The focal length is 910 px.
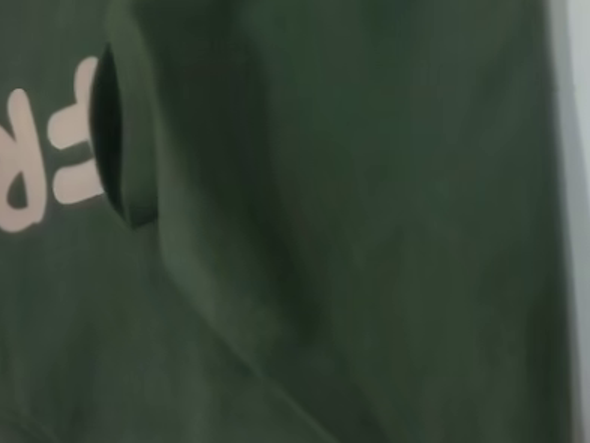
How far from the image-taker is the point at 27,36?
351 mm

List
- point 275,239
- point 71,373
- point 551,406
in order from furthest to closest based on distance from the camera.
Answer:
point 71,373, point 275,239, point 551,406

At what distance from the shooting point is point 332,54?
26.6 centimetres

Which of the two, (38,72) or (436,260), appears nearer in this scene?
(436,260)

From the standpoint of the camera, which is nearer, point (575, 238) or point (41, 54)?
point (575, 238)

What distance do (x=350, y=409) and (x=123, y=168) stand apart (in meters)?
0.102

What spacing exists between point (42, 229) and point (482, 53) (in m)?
0.179

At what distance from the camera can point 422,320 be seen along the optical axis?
0.782 ft

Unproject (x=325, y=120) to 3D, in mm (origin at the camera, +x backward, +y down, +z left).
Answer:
(-264, -29, -9)

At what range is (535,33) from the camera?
238mm

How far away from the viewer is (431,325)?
0.237 meters

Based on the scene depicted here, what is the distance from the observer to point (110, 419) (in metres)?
0.310

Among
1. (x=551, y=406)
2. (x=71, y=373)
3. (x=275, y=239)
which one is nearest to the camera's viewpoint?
(x=551, y=406)

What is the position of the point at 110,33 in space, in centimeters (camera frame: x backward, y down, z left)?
(-28.4, -5.8, 5.7)

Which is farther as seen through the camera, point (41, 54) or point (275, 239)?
point (41, 54)

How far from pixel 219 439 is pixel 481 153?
4.74 inches

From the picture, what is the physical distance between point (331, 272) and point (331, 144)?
3.7 cm

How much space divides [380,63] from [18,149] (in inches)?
6.25

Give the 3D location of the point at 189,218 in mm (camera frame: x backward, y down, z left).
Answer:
(-258, -1, 30)

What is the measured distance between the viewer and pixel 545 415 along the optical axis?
0.224 m

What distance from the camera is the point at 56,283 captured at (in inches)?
13.09

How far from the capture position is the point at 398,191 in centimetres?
24.8

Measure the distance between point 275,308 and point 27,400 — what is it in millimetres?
131
